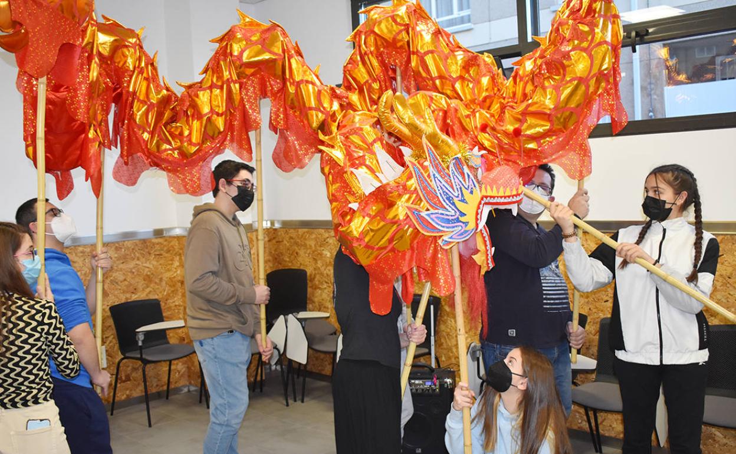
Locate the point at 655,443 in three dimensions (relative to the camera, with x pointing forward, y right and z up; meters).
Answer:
(4.04, 1.61, -1.21)

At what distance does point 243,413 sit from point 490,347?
4.22ft

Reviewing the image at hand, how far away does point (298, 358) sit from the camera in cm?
496

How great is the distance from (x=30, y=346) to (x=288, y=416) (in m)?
2.88

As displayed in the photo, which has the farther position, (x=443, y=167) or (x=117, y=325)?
(x=117, y=325)

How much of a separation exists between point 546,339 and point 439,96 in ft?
3.95

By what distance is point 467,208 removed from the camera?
6.39 ft

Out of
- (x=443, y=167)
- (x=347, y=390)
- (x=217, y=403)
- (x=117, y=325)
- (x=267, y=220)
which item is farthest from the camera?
(x=267, y=220)

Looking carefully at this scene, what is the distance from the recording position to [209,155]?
2.37 metres

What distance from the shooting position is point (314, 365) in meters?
6.02

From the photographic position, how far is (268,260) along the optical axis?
6230mm

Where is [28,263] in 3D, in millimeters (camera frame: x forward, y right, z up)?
(2535, -1194, -127)

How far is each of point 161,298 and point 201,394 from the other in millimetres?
805

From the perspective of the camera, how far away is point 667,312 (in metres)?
2.80

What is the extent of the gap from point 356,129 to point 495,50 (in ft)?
9.41

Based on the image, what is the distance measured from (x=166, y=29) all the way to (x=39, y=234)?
377cm

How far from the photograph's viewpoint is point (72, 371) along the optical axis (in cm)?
264

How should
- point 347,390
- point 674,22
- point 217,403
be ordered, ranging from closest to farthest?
point 347,390 → point 217,403 → point 674,22

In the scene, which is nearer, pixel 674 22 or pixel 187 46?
pixel 674 22

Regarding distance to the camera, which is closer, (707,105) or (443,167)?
(443,167)

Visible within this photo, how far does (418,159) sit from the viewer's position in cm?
201

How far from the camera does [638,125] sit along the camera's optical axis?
4.05 metres

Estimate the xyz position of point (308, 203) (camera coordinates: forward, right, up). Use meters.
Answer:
(5.94, -0.49, 0.20)
